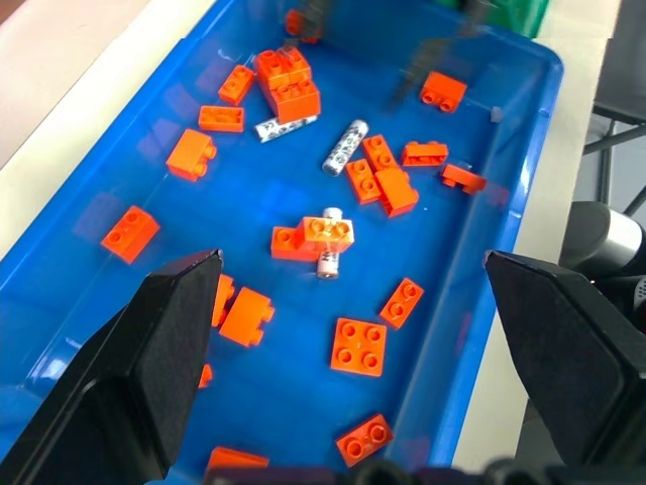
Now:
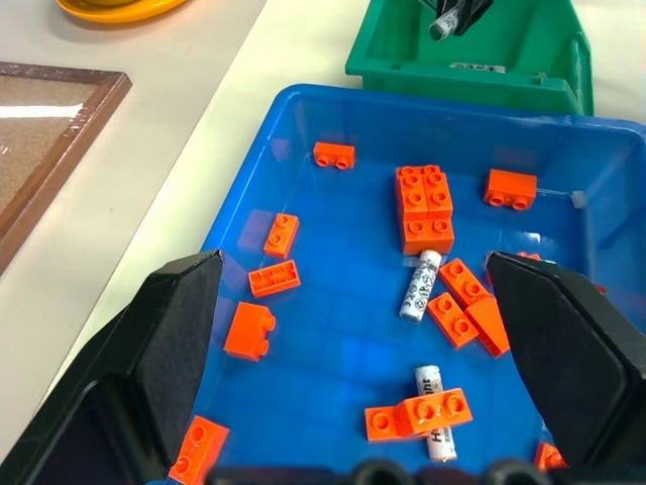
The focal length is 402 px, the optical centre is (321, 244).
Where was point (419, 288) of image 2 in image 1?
[342, 147]
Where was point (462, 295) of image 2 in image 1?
[375, 163]
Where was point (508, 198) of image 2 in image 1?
[438, 98]
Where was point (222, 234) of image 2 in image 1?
[182, 56]
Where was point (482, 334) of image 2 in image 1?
[383, 196]
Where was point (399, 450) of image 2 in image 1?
[294, 265]
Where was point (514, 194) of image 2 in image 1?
[444, 95]
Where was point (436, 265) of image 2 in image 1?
[362, 133]
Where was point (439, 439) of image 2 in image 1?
[328, 260]
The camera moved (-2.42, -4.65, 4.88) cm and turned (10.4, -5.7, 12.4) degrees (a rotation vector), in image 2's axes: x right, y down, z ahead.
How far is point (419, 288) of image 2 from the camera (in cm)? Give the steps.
Match in image 1: (342, 147)
Lens distortion: small
Corrected for the turn = (342, 147) rotated by (-10.4, 5.7, -12.4) degrees = (368, 214)
Disparity in y = 214 − 288 = -74 px
Pixels from centre = 214 − 244 = -30 px
Depth = (focal length × move down − pixels from centre × move ahead) ÷ disparity = (402 × (-4.65) − (-30) × 4.88) ÷ (-74) = (-1869.3 − (-146.4)) ÷ (-74) = -1722.9 ÷ (-74) = 23.3 cm
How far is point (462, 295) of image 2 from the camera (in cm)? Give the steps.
Match in image 1: (375, 163)
Lens distortion: small
Corrected for the turn = (375, 163) rotated by (-10.4, 5.7, -12.4) degrees = (404, 222)
Disparity in y = 222 − 295 = -73 px
Pixels from centre = 222 − 244 = -22 px
Depth = (focal length × move down − pixels from centre × move ahead) ÷ disparity = (402 × (-4.65) − (-22) × 4.88) ÷ (-73) = (-1869.3 − (-107.36)) ÷ (-73) = -1761.94 ÷ (-73) = 24.1 cm
